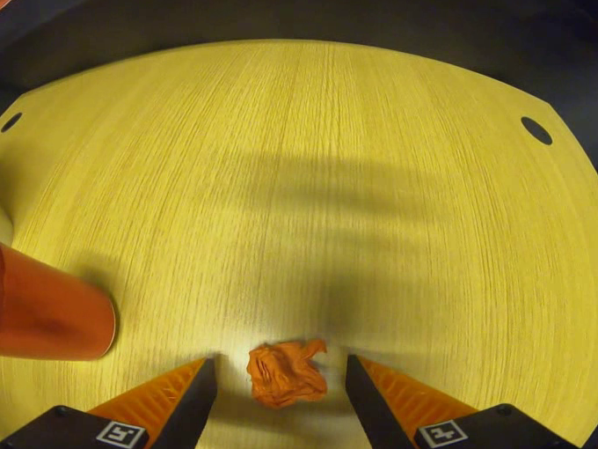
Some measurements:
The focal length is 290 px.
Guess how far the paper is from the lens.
about 12.9 cm
